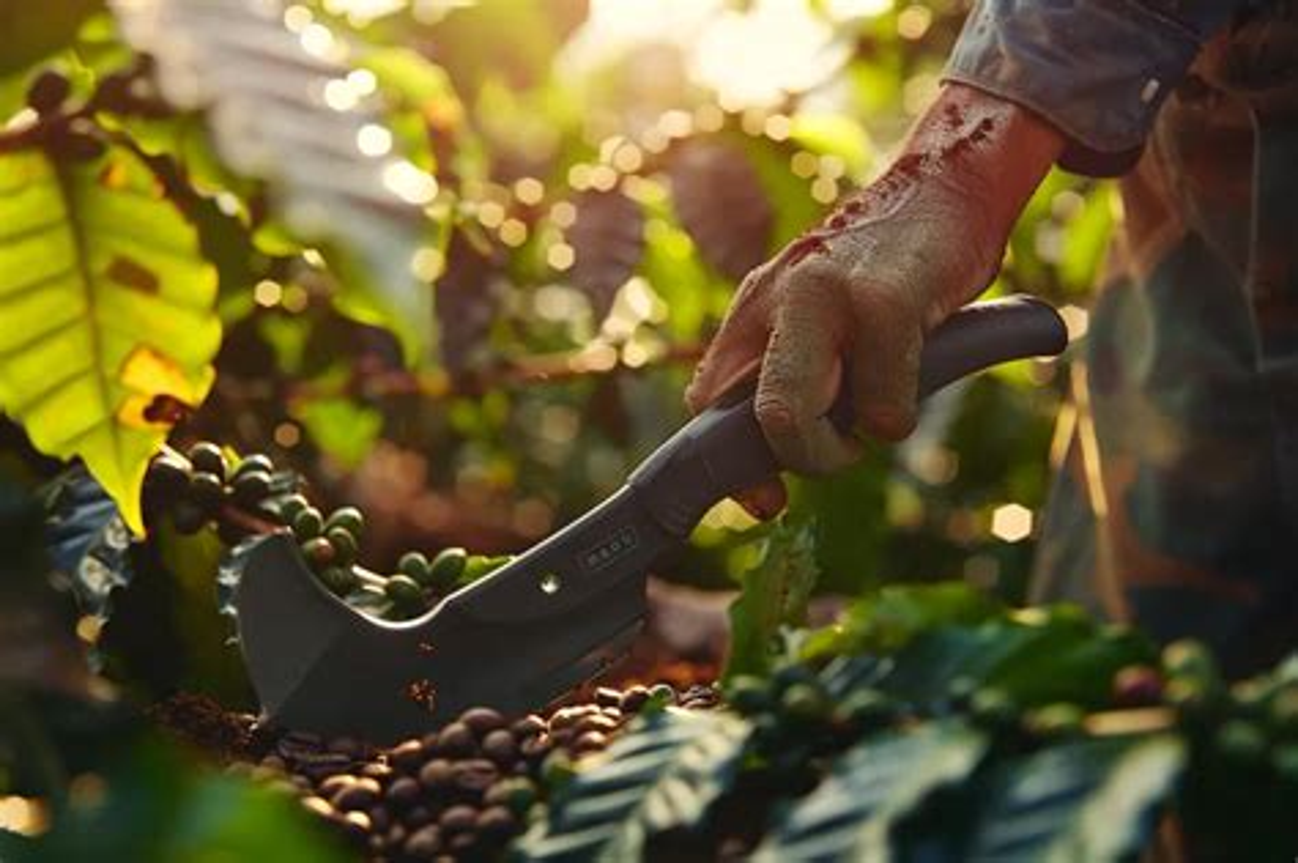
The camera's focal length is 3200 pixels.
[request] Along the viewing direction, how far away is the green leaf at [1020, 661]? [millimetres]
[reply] around 1195 millimetres
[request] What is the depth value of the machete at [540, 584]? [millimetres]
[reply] around 1487 millimetres
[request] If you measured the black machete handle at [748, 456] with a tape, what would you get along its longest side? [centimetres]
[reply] around 21.5 centimetres
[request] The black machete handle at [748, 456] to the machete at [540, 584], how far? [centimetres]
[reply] around 12.4 centimetres
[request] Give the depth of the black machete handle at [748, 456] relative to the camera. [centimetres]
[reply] around 153.3 centimetres
